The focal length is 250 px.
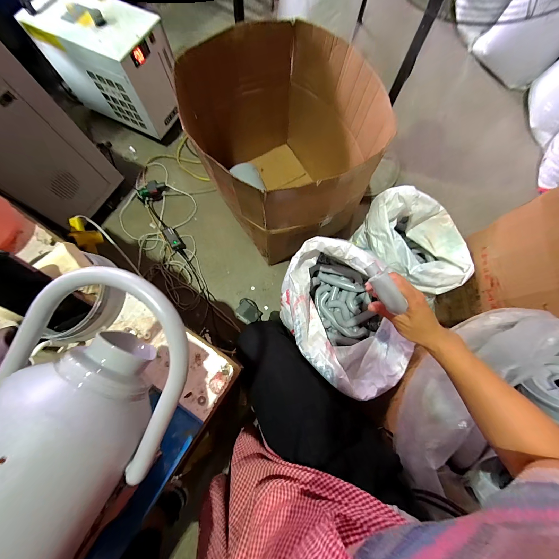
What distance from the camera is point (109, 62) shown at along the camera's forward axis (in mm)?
973

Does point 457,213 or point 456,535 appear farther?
point 457,213

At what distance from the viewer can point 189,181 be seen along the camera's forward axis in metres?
1.338

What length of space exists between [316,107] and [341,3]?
0.506 m

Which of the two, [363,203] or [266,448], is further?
[363,203]

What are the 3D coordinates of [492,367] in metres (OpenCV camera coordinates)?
(0.400, 0.165, 0.467)

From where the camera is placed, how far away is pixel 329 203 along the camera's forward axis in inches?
31.56

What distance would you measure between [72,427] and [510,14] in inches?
98.45

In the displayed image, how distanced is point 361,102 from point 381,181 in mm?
515

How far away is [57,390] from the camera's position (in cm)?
24.6

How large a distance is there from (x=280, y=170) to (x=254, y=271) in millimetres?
563

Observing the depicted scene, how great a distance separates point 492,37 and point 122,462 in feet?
8.317

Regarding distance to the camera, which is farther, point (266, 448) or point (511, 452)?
point (266, 448)

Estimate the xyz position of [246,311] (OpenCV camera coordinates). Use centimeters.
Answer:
(-14.7, 14.6, 112.0)

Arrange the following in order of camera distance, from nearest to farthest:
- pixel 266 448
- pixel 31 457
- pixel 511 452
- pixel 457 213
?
pixel 31 457
pixel 511 452
pixel 266 448
pixel 457 213

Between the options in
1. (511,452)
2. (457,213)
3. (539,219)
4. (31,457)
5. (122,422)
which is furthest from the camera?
(457,213)

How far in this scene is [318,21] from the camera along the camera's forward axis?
1138mm

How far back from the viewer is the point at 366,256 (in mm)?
671

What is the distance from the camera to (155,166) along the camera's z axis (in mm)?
1323

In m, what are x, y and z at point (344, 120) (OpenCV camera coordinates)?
(0.251, -0.616, 0.968)

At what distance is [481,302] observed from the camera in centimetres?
87.8

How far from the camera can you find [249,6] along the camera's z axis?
62.77 inches

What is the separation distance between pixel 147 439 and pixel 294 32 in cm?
118.3
